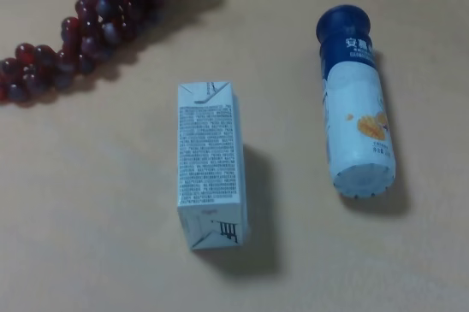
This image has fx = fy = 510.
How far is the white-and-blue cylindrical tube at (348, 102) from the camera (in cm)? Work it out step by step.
Actual span ≈ 4.8 cm
Edge pixels: (323, 107), (382, 96)
Span in the image = sqrt((382 - 323)^2 + (107 - 96)^2) = 60 px
Distance = focal length * actual span / span in the image = 510 * 4.8 / 60 = 40.8 cm
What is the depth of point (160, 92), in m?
0.47
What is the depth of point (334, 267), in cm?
38.6
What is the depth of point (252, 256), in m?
0.39
